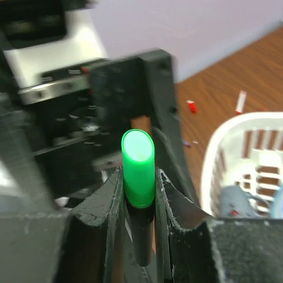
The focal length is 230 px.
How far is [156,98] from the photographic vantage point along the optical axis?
16.4 centimetres

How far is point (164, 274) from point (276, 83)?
2.302 feet

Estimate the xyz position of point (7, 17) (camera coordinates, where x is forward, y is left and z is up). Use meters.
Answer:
(0.132, 0.076, 0.071)

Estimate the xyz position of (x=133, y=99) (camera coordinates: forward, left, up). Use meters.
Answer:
(0.178, 0.006, 0.032)

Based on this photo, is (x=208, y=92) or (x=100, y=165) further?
(x=208, y=92)

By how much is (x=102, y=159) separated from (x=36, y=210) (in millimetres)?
66

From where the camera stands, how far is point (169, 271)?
2.78 inches

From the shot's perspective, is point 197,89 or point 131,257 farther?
point 197,89

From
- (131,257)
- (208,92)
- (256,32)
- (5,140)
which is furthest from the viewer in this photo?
(256,32)

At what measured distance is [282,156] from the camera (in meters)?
0.471

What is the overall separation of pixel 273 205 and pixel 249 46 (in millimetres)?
563

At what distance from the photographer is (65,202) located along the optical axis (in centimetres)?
45.7

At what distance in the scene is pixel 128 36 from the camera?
619mm

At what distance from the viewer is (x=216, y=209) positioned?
1.435 feet

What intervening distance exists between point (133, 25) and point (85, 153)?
526mm

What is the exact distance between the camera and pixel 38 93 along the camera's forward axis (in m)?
0.157

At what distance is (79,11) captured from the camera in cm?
14.7
